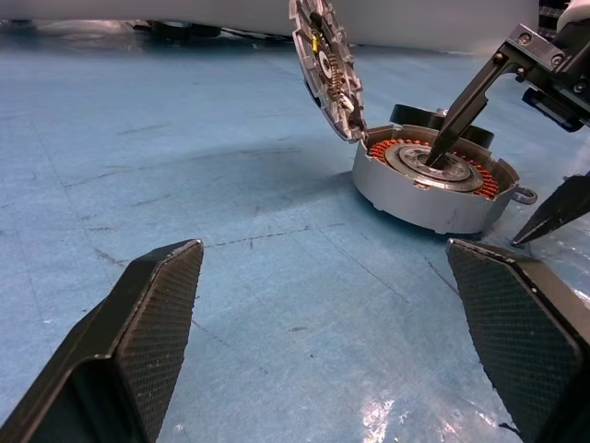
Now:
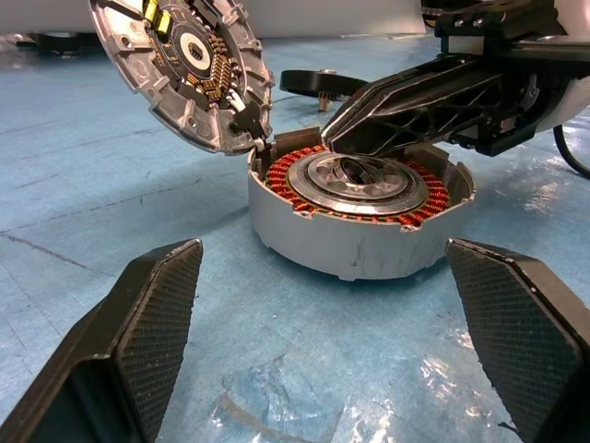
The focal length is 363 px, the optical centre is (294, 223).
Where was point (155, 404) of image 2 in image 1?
on the gripper
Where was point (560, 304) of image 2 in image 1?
on the gripper
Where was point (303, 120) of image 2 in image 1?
hidden
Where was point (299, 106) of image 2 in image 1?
hidden
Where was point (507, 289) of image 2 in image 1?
on the gripper
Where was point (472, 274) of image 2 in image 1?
on the gripper
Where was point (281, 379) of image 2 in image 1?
out of view
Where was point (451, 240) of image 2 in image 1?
on the gripper
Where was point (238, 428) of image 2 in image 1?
out of view
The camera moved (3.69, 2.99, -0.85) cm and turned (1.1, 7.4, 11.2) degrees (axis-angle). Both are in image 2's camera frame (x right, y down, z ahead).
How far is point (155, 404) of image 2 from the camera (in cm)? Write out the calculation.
In image 1: it moves with the camera, so can't triangulate
Depth by eye ≈ 7.2 cm
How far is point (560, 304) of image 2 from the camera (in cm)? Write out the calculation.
In image 1: it moves with the camera, so can't triangulate
Depth by eye ≈ 6.5 cm
